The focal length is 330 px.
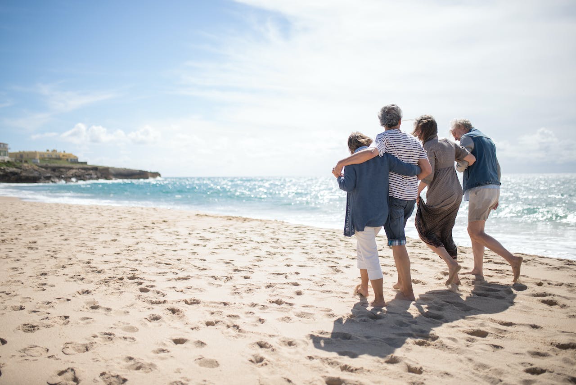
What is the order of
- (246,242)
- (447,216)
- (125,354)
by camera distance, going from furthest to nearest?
(246,242) > (447,216) > (125,354)

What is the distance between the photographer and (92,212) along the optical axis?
11250mm

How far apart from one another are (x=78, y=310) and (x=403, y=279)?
325 centimetres

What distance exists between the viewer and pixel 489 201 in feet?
12.9

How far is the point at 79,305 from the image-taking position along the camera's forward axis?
3254 mm

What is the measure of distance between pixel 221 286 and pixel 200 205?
55.8 ft

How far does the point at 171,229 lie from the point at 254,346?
602cm

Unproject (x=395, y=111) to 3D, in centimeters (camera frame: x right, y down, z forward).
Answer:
(109, -82, 332)

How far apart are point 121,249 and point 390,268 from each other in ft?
14.7

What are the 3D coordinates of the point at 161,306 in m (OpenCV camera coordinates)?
(-1.25, 1.13, 3.26)

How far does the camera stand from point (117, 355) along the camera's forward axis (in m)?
2.37

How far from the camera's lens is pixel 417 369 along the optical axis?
2.20 m

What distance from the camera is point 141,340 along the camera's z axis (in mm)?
2598

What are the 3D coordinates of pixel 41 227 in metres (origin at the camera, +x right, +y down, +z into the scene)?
(-5.79, 0.81, 7.72)

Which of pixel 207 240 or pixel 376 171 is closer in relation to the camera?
pixel 376 171

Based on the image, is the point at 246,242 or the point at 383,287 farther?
the point at 246,242

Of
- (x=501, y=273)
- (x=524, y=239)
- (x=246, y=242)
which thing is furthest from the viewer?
(x=524, y=239)

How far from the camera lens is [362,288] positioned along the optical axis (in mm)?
3611

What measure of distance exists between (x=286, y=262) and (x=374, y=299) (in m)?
1.84

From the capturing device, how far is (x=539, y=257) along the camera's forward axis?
18.2 ft

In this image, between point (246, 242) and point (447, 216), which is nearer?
point (447, 216)

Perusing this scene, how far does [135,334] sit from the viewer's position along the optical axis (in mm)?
2684

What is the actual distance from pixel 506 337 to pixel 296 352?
172cm
